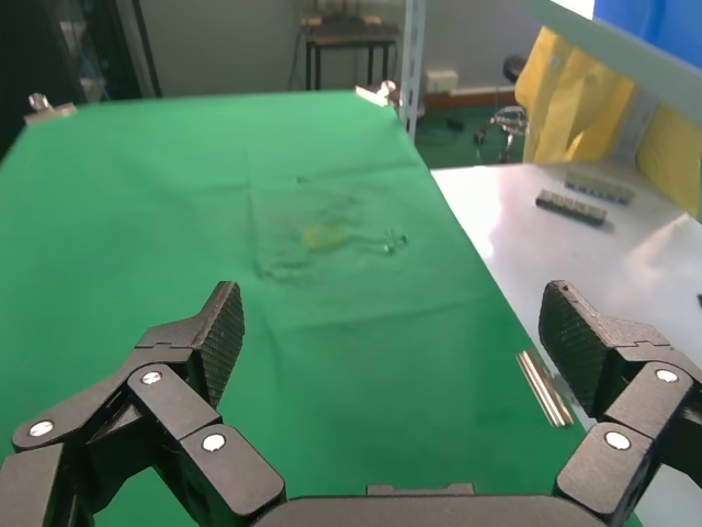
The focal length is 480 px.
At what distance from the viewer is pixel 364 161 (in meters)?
0.694

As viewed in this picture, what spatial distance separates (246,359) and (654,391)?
387 mm

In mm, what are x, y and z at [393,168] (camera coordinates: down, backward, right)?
(-135, -682, 61)

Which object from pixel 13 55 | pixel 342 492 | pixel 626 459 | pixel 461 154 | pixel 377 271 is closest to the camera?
pixel 626 459

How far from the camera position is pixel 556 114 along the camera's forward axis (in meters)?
0.859

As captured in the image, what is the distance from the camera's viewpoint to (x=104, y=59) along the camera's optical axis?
2044 millimetres

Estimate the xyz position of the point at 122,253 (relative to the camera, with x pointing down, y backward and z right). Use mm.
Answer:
(-12, -543, -256)

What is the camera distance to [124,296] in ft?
1.621

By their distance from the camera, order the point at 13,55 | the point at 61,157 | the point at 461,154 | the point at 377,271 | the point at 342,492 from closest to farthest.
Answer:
the point at 342,492 → the point at 377,271 → the point at 61,157 → the point at 13,55 → the point at 461,154

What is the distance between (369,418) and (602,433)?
33.4 centimetres

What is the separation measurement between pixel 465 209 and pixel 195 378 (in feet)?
2.296

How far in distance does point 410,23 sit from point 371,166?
217 mm

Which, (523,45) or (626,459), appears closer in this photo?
(626,459)

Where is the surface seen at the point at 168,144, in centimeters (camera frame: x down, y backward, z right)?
(-17.8, -72.3, -27.2)

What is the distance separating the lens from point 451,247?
0.558 meters

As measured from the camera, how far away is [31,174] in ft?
2.157

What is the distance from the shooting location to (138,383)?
10.1 centimetres

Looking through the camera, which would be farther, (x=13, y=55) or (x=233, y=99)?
(x=13, y=55)

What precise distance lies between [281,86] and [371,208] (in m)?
2.000

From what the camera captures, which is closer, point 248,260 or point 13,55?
point 248,260

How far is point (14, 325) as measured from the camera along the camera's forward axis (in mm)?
465

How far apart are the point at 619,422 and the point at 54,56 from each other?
1.784 m

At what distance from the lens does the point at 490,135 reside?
7.954 ft
